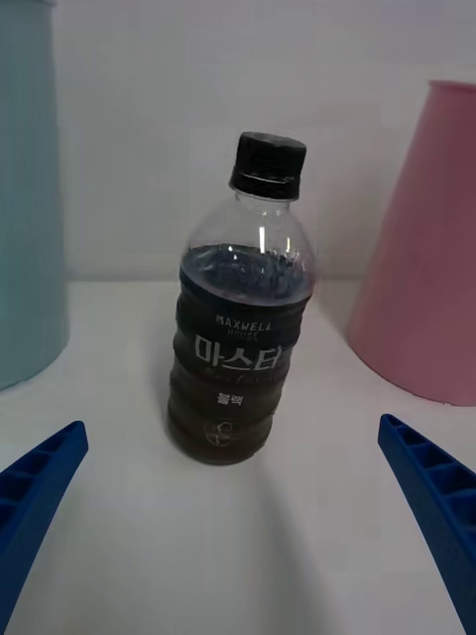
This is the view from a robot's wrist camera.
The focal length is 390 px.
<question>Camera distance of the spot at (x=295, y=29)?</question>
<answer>332mm</answer>
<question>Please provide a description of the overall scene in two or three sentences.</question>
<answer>A clear plastic bottle with a black cap, partly filled with a dark liquid and bearing Korean lettering, stands on a white surface. A light blue-green object is partly visible on the left and a pink tapered object on the right, with a plain pale wall behind them. Two blue gripper fingers extend into view from the lower left and right edges.</answer>
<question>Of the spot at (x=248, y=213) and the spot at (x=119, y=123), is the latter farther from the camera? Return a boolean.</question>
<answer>true</answer>
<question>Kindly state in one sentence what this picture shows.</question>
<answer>The picture shows a Maxwell House bottle of dark liquid standing on a white surface between a light blue-green object and a pink one, with blue gripper fingers at the lower edges of the view.</answer>
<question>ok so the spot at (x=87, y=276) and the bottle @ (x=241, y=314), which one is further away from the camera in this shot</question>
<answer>the spot at (x=87, y=276)</answer>
